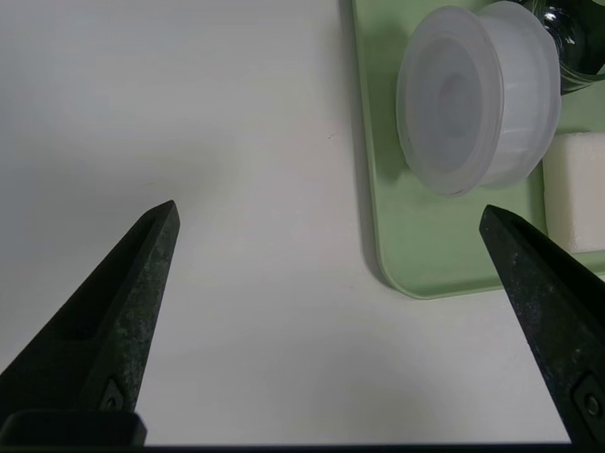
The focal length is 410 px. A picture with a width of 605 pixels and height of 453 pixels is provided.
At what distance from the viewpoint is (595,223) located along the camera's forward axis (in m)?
0.284

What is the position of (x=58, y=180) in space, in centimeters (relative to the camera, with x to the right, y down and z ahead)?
(-15.3, -2.9, 25.0)

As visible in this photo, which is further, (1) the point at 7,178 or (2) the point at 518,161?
(1) the point at 7,178

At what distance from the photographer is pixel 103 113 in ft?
0.841

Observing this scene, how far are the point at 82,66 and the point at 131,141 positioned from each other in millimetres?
56

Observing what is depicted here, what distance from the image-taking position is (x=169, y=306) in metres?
0.260

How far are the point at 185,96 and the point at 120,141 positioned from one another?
51 mm

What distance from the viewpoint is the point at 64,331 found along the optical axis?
75 mm

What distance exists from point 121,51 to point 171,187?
0.094 metres

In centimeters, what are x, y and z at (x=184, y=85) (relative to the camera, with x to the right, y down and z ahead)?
(-7.7, -9.3, 26.6)

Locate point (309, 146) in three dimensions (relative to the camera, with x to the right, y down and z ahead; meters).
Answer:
(0.005, -0.055, 0.280)

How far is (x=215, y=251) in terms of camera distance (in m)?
0.266

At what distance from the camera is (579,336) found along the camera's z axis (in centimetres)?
8.1

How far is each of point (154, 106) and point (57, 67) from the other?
0.063 metres

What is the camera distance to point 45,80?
25.1 centimetres

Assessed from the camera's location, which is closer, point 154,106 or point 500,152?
point 500,152

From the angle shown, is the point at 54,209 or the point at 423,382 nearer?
the point at 54,209

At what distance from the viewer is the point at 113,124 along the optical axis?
257 mm

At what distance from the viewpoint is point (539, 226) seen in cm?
30.8

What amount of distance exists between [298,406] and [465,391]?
0.406 feet

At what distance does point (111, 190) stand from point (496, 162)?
225 mm

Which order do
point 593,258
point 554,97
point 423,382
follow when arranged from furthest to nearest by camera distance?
point 593,258 > point 423,382 > point 554,97

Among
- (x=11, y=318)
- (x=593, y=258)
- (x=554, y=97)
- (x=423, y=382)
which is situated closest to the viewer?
(x=554, y=97)
